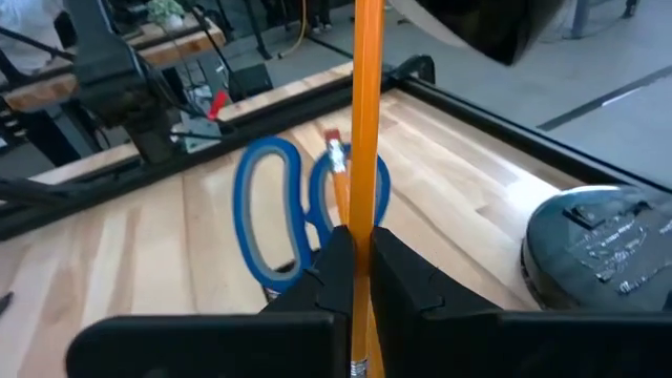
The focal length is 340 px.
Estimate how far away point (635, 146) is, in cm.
154.1
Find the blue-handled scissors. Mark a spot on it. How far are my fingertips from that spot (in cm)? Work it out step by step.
Where the fingertips would meet: pixel (366, 243), depth ≈ 10.9 cm
Blue-handled scissors: pixel (274, 279), depth ≈ 15.3 cm
Ahead = object depth − fingertip depth = 15.3 − 10.9 = 4.4 cm
Right of the fingertips ≈ -3.7 cm
Down from the fingertips ≈ 2.4 cm
Distance = √(ahead² + right² + down²) = √(4.4² + (-3.7)² + 2.4²) = 6.2 cm
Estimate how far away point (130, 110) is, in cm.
41.2
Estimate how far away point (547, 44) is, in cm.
264.6
